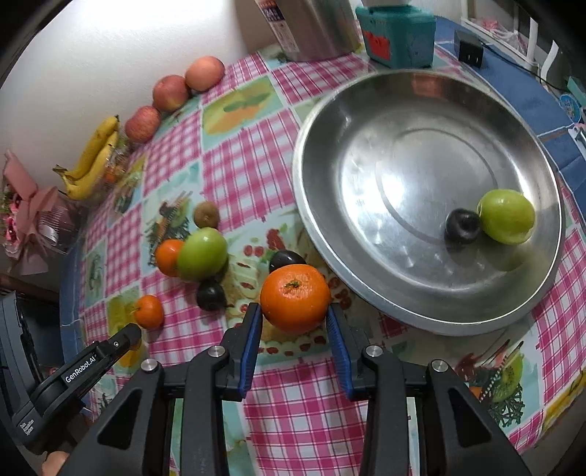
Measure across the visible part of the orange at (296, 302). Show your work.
Physical span ≈ 3.7 cm
Opposite edges: (284, 266), (306, 332)
Apparent span = √((306 − 284)² + (332 − 266)²) = 70 px
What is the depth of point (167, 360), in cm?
19.5
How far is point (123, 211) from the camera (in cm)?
29.8
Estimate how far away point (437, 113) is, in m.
0.155
